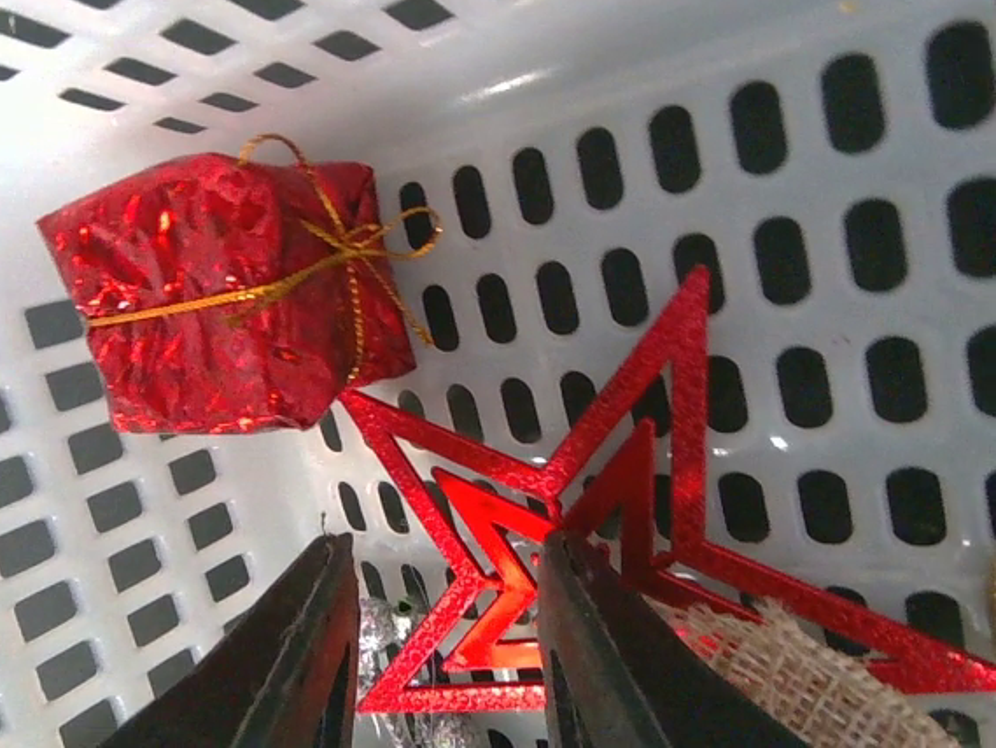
The red gift box at pixel 228,279 is approximately 4cm in width.
The distance separating the white perforated basket at pixel 648,91 and the red gift box at pixel 228,279 is roughly 6cm.
